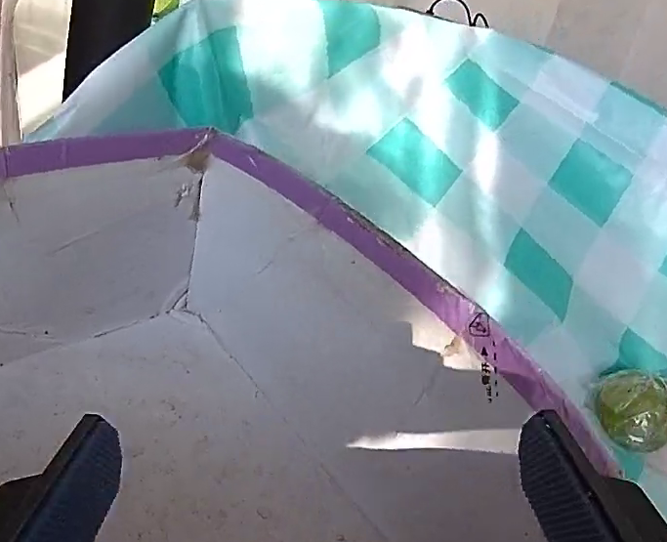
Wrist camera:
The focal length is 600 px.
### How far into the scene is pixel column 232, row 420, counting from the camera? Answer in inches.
About 11.5 inches.

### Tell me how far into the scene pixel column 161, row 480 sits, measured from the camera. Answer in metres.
I'd estimate 0.254 metres.

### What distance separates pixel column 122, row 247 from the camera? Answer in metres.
I'd say 0.293 metres.

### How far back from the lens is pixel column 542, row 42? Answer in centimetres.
Depth: 81.4 centimetres.

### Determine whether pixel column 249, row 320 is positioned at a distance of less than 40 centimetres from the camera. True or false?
True.

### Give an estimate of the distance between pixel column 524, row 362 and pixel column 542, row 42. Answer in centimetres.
~76.1 centimetres

